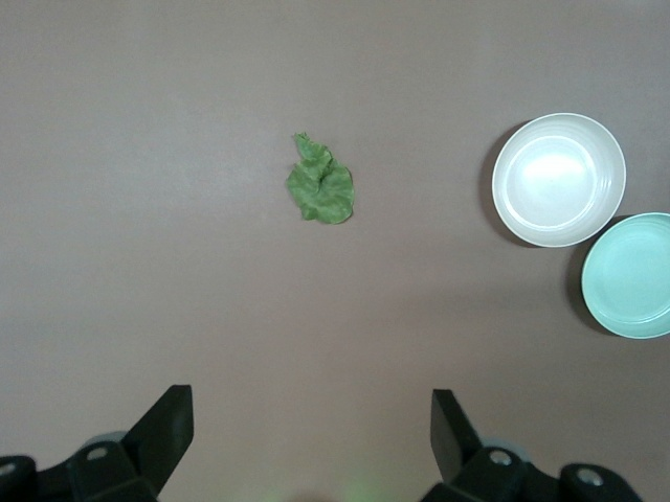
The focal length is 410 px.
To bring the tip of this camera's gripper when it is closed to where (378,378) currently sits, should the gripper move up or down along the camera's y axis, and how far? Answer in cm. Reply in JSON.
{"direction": "down", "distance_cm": 14.3}

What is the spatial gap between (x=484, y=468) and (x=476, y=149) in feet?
1.93

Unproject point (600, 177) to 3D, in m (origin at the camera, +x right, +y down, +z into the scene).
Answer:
(0.395, -0.118, 0.607)

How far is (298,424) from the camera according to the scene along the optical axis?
2.277ft

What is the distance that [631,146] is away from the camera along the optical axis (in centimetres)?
61.3

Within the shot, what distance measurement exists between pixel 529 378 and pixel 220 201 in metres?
0.58

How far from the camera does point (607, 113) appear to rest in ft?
1.99

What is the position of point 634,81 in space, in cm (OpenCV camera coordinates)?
(44.2, -26.0, 59.9)

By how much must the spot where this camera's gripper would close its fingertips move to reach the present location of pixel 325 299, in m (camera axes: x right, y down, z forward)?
(-0.011, 0.009, 0.496)

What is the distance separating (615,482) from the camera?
0.10m

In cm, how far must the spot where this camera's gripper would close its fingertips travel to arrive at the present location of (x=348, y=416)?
56.8

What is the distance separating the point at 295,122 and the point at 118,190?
0.989ft

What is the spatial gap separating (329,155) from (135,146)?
30.4cm

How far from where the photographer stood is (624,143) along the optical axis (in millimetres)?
613

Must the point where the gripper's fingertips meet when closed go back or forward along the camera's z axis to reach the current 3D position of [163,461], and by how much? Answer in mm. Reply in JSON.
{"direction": "back", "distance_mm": 37}

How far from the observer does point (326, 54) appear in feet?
1.98

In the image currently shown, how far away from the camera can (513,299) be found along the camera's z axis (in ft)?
2.14

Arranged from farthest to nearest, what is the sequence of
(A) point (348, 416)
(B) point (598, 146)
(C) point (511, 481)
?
(A) point (348, 416)
(B) point (598, 146)
(C) point (511, 481)

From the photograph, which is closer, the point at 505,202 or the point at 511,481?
the point at 511,481

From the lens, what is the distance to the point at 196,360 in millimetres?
681

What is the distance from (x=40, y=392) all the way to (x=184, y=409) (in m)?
0.74

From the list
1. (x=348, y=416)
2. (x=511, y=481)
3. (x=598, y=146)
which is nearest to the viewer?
(x=511, y=481)

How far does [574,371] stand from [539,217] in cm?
27.1

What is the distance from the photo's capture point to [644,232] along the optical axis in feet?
2.05

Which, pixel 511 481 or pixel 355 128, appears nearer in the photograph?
pixel 511 481

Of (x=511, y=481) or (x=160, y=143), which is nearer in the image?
(x=511, y=481)

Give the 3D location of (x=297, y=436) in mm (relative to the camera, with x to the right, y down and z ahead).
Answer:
(-70, 313, 698)
